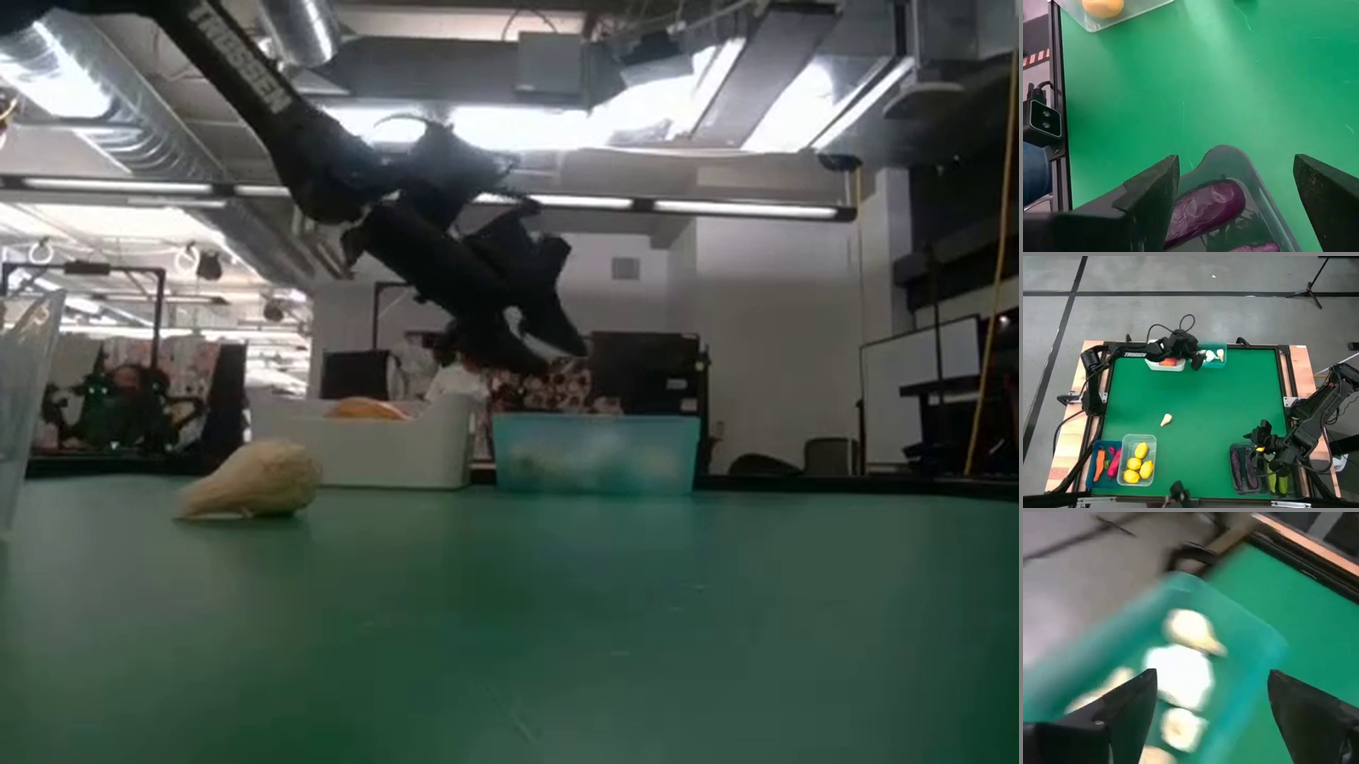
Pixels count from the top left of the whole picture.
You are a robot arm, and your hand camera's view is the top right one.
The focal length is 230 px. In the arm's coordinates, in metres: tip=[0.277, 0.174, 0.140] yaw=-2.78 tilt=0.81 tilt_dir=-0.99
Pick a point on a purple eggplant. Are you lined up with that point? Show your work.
Purple eggplant: at (1204, 206)
Spot straight below the gripper: (1257, 190)
Error right in the image ≈ -0.055 m
Error up in the image ≈ -0.009 m
Image right, in the arm's axes = (cos(yaw), sin(yaw)) = (cos(-2.78), sin(-2.78)) = (-0.935, -0.354)
Image up, in the arm's axes = (-sin(yaw), cos(yaw)) = (0.354, -0.935)
Move = error right × image right + error up × image up = -0.055 × (-0.935, -0.354) + (-0.009) × (0.354, -0.935) = (0.048, 0.028) m
New position = tip + move = (0.277, 0.174) + (0.048, 0.028) = (0.325, 0.202) m
Distance to move = √(0.048² + 0.028²) = 0.056 m
Lined up (within 0.02 m)? 0.056 ≥ 0.02, so no
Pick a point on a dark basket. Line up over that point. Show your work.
Dark basket: at (1226, 151)
Spot straight below the gripper: (1257, 190)
Error right in the image ≈ -0.022 m
Error up in the image ≈ 0.030 m
Image right, in the arm's axes = (cos(yaw), sin(yaw)) = (cos(-2.78), sin(-2.78)) = (-0.935, -0.354)
Image up, in the arm's axes = (-sin(yaw), cos(yaw)) = (0.354, -0.935)
Move = error right × image right + error up × image up = -0.022 × (-0.935, -0.354) + 0.030 × (0.354, -0.935) = (0.031, -0.020) m
New position = tip + move = (0.277, 0.174) + (0.031, -0.020) = (0.308, 0.154) m
Distance to move = √(0.031² + (-0.020)²) = 0.037 m
Lined up to begin with (within 0.02 m)? 0.037 ≥ 0.02, so no
